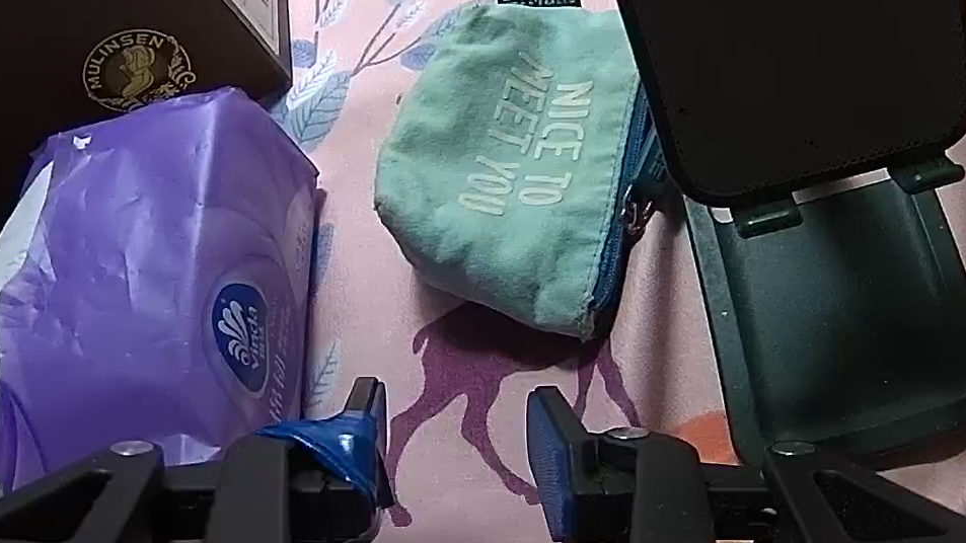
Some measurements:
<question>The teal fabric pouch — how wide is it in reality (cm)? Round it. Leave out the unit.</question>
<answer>8</answer>
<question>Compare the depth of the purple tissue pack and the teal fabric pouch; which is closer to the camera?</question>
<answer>purple tissue pack</answer>
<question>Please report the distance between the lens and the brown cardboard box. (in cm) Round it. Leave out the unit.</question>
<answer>24</answer>
